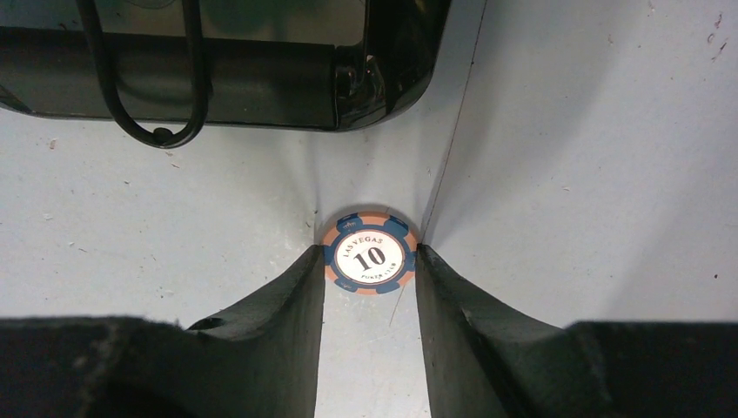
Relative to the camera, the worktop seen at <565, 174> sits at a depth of 0.132 m.
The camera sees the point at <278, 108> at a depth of 0.099 m.
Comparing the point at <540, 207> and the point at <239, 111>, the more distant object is the point at <540, 207>.
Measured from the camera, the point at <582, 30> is 0.108 m away.
